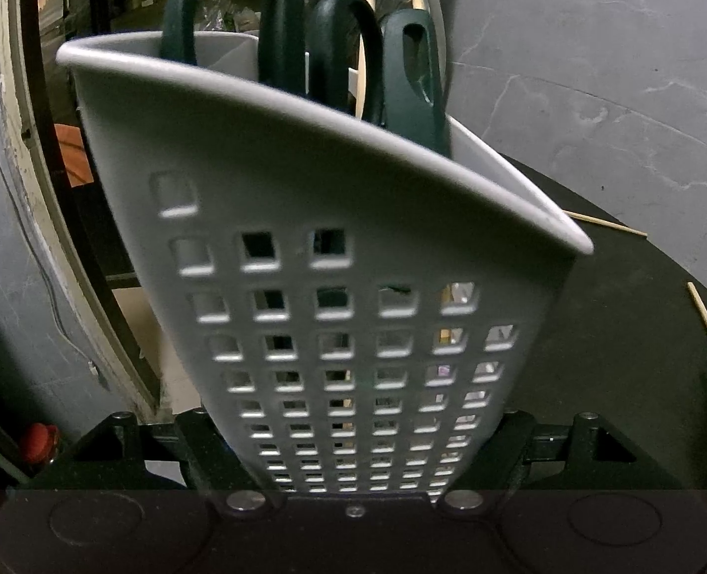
Find the distance between the grey perforated utensil holder located at (352, 186) and the camera.

0.044 meters

what depth is the spot at pixel (283, 340) at

0.062 meters

Tell me how far into the scene the spot at pixel (372, 375) sits, measured from the camera.

0.066 meters

Compare the spot at pixel (188, 157) with the spot at pixel (117, 386): which one is closer to the camera?

the spot at pixel (188, 157)

Of the spot at pixel (355, 371) and the spot at pixel (621, 356), which lies nearer to the camera?

the spot at pixel (355, 371)

How far away does the spot at pixel (72, 379) sit from the point where this was shot?

0.779 meters

